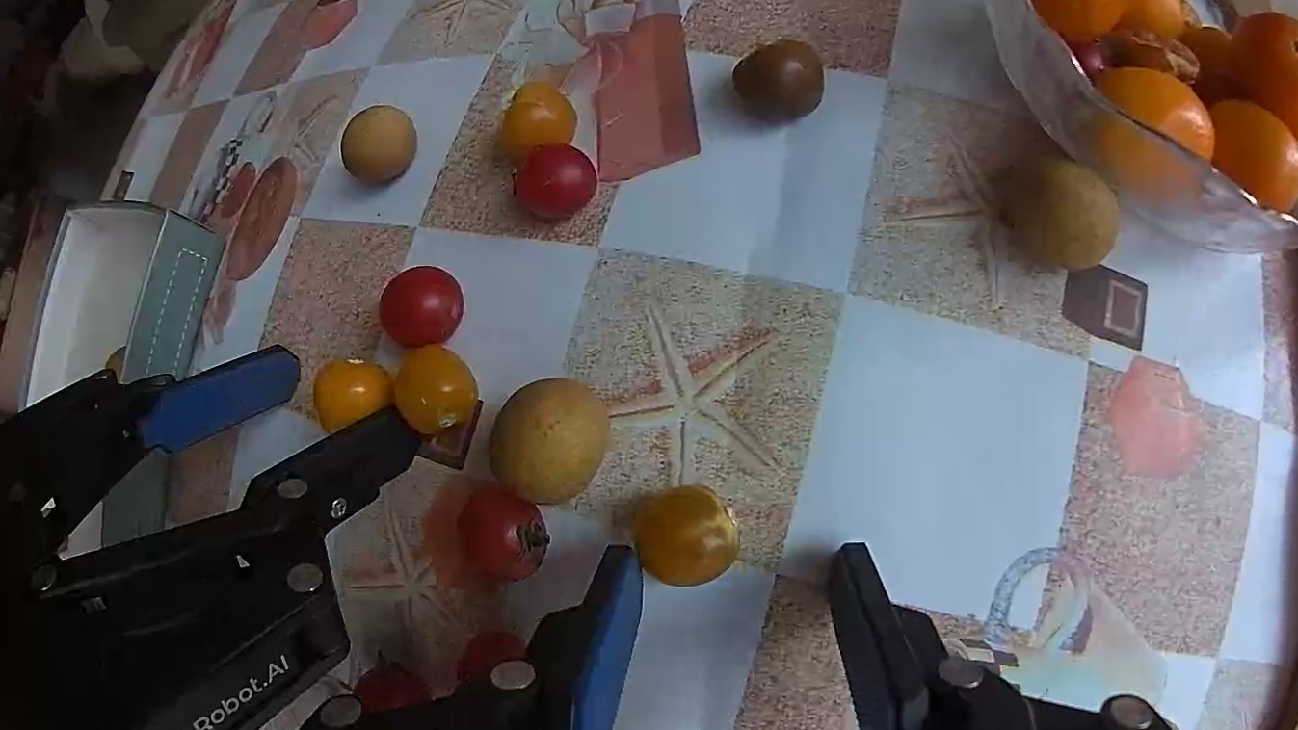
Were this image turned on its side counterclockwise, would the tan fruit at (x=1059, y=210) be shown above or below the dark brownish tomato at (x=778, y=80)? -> above
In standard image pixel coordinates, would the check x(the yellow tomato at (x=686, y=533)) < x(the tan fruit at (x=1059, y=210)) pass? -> yes
